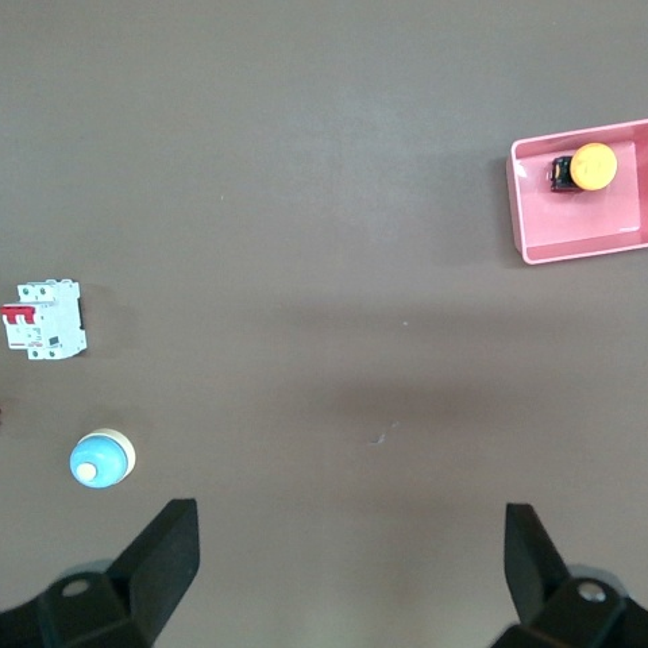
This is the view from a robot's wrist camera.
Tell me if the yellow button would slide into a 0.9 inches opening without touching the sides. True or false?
false
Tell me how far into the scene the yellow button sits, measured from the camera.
17.5 inches
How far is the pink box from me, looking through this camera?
20.7 inches
